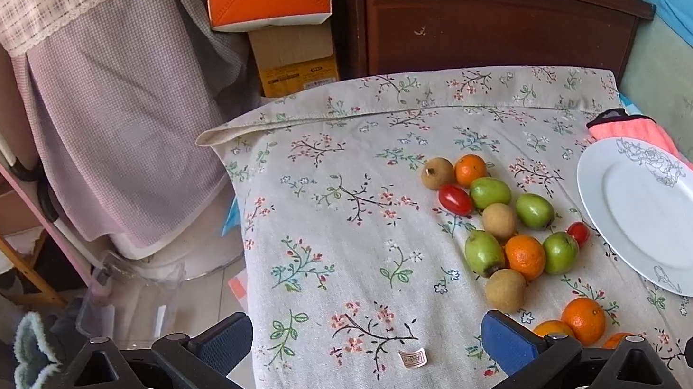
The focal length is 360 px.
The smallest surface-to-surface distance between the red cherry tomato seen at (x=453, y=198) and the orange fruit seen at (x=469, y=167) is 0.5 inches.
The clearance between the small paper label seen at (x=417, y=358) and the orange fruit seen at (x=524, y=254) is 3.2 inches.
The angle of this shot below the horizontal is 44°.
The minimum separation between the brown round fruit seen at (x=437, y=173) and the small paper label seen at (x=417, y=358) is 5.5 inches.
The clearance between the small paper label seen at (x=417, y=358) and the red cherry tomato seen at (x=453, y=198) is 4.6 inches.
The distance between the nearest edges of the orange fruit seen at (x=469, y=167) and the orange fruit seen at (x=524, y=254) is 2.8 inches.
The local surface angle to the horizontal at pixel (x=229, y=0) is 77°.
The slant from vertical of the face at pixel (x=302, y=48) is 6°.
